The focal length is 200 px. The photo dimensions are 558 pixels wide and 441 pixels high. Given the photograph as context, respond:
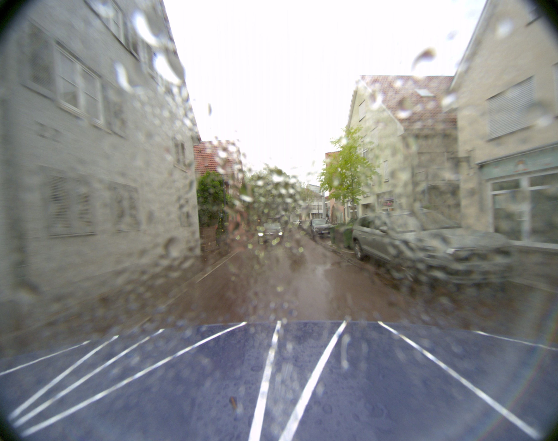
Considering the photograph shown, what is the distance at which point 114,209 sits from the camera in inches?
194

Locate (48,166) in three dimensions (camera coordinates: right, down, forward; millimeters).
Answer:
(-4188, -1011, 3537)

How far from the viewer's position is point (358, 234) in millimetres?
6769

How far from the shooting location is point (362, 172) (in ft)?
30.7

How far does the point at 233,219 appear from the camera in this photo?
64.4 ft

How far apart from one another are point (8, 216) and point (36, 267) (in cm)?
92

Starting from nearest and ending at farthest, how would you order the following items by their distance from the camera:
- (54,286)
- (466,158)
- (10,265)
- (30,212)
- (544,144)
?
(10,265) < (30,212) < (54,286) < (544,144) < (466,158)

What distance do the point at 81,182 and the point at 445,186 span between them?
1516 cm

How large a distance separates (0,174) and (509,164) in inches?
470

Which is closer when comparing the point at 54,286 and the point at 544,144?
the point at 54,286

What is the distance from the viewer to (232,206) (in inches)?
690

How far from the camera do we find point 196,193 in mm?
10322

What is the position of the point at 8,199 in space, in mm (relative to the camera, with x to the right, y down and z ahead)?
(-4046, -342, 2915)

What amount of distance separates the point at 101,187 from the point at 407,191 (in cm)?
1415

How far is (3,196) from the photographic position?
2.87 meters

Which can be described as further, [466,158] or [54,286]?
[466,158]

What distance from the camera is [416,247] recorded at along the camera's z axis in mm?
3980

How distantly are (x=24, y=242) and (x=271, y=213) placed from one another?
3354 cm

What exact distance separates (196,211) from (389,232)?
336 inches

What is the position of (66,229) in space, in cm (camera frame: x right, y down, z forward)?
(-411, 13, 377)

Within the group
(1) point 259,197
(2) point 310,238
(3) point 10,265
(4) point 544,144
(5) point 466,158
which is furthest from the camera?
(1) point 259,197

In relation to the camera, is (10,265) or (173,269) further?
(173,269)

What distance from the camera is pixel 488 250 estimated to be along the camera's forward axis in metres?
3.45
